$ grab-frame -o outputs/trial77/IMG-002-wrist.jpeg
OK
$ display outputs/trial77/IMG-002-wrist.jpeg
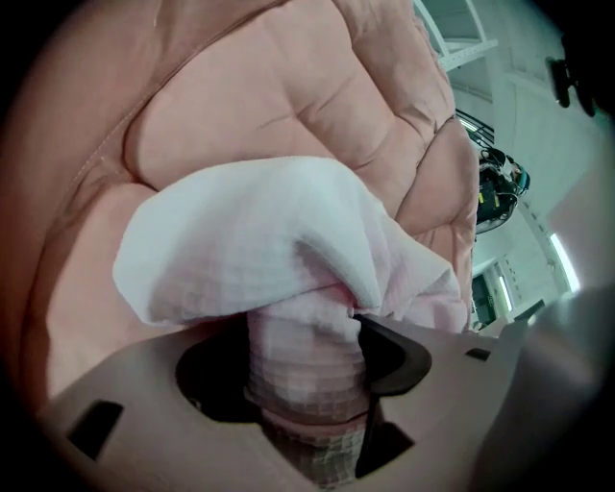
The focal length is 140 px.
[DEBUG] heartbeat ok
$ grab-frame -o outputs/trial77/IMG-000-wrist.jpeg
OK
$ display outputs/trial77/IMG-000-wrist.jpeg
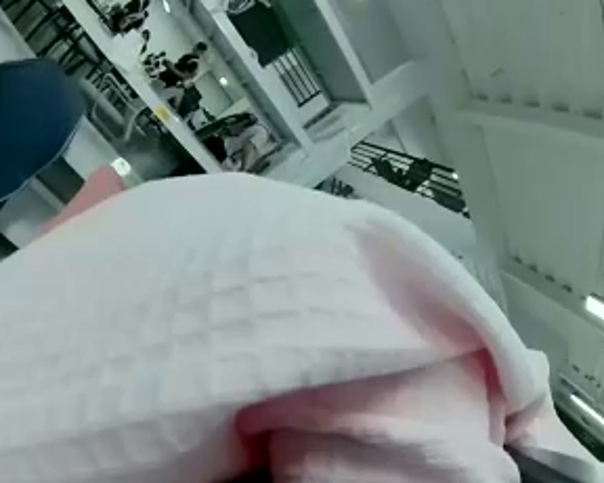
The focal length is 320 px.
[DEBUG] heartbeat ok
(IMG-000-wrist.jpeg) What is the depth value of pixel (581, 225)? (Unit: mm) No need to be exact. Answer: around 1827mm
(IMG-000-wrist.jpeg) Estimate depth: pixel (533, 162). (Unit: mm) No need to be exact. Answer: around 1977mm
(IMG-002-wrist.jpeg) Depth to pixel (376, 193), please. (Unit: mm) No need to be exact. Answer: around 193mm
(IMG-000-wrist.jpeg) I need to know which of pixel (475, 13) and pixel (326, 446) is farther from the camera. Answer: pixel (475, 13)
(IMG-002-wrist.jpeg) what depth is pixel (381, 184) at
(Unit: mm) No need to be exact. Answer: around 189mm
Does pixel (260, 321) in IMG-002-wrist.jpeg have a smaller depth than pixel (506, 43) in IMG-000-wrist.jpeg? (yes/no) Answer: yes
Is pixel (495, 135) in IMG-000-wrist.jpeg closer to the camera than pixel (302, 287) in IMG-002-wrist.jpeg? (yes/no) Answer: no
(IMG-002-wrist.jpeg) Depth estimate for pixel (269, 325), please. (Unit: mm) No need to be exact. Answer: around 63mm
